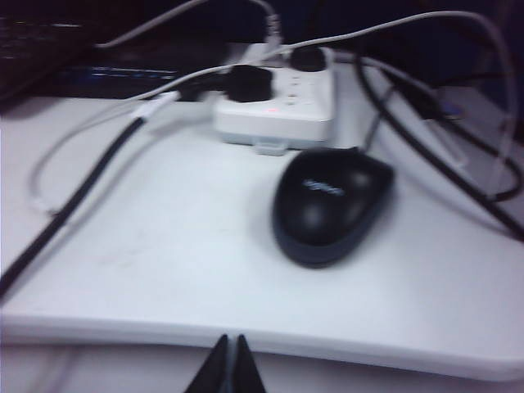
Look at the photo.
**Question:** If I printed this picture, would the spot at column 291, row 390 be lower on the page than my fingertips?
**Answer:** Yes.

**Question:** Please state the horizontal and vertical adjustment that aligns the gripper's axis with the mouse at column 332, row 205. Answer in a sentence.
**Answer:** Move 0.042 m to the right and 0.026 m down.

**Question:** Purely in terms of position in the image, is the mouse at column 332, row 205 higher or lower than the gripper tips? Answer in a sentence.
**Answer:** In the image, the mouse at column 332, row 205 appears higher than the gripper tips.

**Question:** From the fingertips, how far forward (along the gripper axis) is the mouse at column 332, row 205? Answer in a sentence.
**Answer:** It's 0.104 m.

